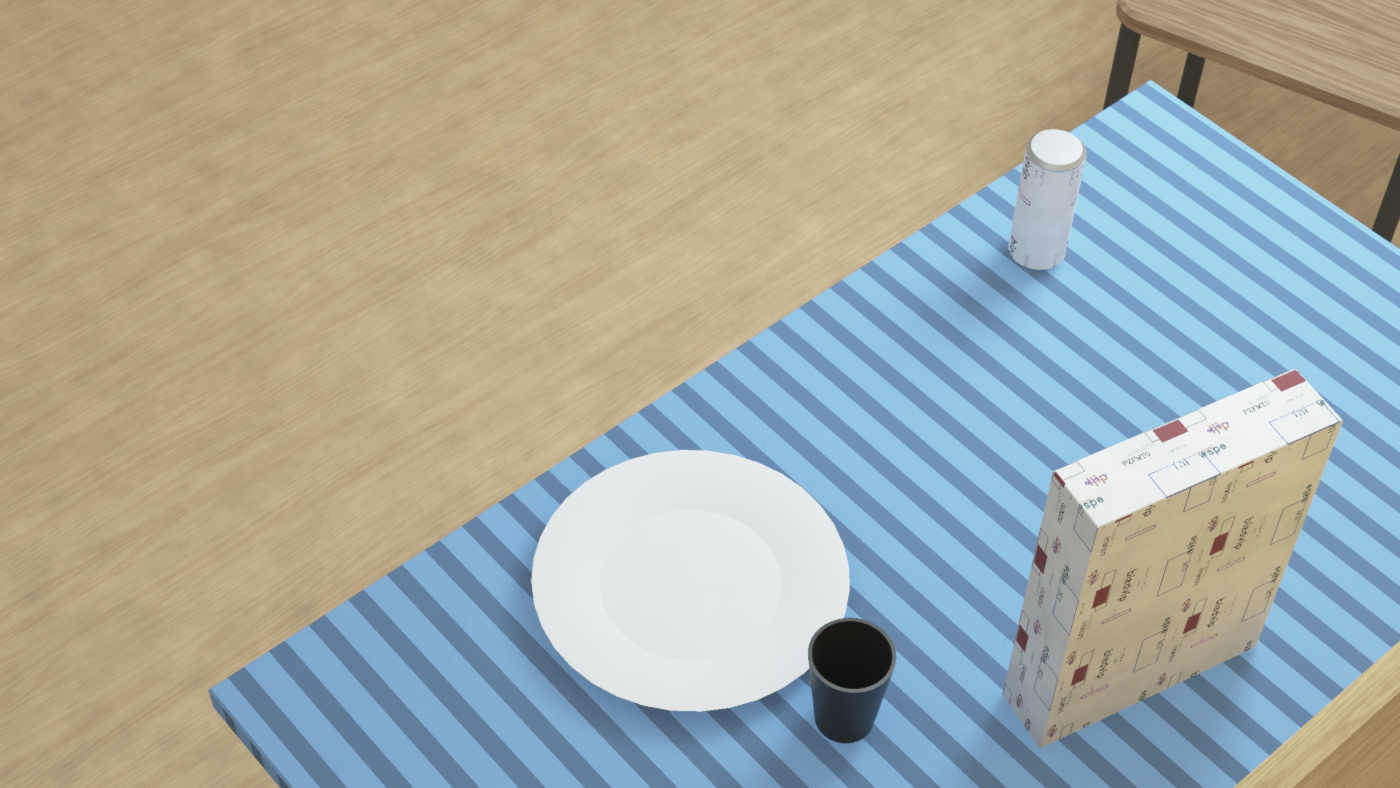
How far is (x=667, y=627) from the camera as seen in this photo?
1.691m

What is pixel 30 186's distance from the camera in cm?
309.9

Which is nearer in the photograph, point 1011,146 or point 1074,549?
point 1074,549

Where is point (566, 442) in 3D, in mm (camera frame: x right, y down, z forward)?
(-177, 64, 2804)

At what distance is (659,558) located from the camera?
1734 millimetres

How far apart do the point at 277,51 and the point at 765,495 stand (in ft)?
5.894

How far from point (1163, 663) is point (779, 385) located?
1.403 feet

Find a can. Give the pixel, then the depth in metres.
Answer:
(1046, 199), 1.879 metres

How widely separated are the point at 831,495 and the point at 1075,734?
11.48 inches

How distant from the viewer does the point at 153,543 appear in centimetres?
269.0

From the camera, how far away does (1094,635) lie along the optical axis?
152.8cm

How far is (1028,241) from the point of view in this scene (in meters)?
1.925

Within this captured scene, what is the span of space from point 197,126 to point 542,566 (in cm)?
168.9

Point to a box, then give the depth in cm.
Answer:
(1165, 554), 148.9 cm

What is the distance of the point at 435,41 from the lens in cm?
331.7

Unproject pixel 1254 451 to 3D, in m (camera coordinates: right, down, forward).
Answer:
(0.380, 0.039, 1.453)

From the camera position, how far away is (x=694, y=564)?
1.731m

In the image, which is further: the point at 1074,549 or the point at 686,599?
the point at 686,599

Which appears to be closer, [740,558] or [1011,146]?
[740,558]
